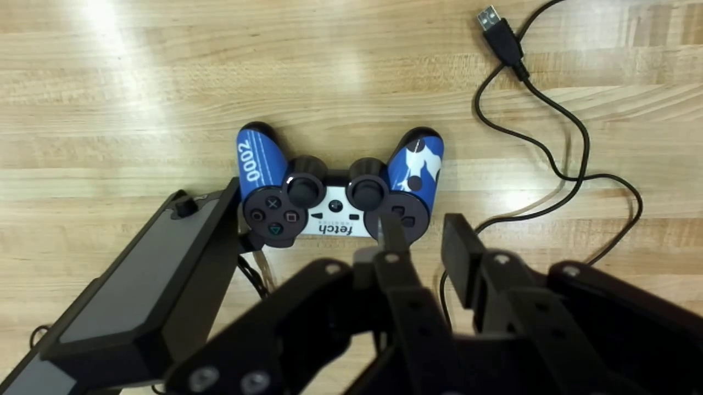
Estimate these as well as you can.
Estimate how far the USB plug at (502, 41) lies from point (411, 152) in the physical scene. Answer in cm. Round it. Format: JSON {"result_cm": 9}
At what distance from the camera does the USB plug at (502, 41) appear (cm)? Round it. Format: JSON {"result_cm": 27}
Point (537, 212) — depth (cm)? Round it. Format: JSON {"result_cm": 33}
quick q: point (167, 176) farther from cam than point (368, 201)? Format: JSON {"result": true}
